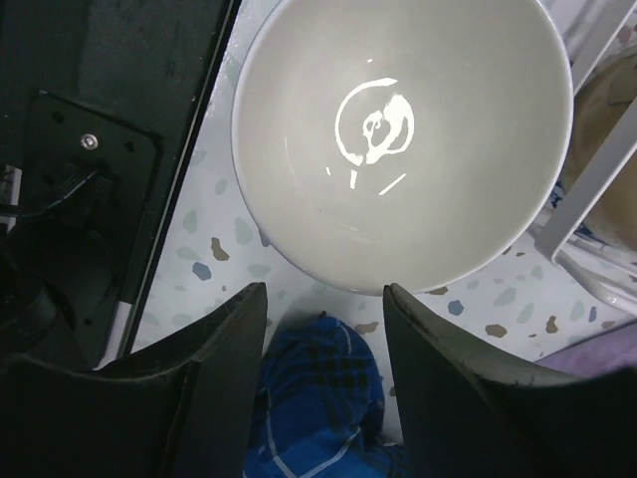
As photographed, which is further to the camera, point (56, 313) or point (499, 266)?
point (499, 266)

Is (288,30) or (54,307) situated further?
(54,307)

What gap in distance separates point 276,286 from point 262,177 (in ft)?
0.53

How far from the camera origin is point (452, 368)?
2.78 inches

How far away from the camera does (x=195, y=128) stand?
9.26 inches

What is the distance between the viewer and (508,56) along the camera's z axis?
0.449ft

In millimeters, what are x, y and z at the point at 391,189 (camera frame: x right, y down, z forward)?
(33, -28, 196)

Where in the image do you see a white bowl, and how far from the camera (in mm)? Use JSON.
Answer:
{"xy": [398, 139], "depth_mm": 200}

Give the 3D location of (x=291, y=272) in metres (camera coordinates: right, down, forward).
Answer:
(-0.026, 0.020, 0.287)

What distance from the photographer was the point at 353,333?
0.30 meters

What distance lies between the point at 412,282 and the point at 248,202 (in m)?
0.07

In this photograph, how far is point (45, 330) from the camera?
0.536ft

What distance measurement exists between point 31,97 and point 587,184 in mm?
279

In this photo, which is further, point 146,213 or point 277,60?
point 146,213

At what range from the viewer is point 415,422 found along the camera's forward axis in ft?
0.31

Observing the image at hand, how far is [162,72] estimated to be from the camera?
21.6 cm

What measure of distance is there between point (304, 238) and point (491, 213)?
0.07m

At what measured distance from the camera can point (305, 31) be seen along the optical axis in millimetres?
131
